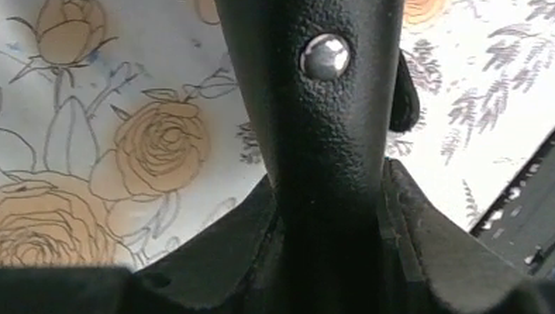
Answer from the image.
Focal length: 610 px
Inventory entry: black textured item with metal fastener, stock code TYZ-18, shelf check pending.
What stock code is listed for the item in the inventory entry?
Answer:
TYZ-18
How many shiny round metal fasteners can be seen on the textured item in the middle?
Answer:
There is one.
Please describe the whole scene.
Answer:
A black, leather-like item with a round silver fastener extends from the bottom edge up through the middle of the view, with dark gripper parts around its lower end. Behind it is a pale surface printed with peach-orange roses, outlined leaves and small purple-grey sprigs. A dark strip runs along the right edge.
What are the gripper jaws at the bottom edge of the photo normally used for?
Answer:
They are used to grasp and hold objects.
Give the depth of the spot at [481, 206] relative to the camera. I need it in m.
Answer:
0.250 m.
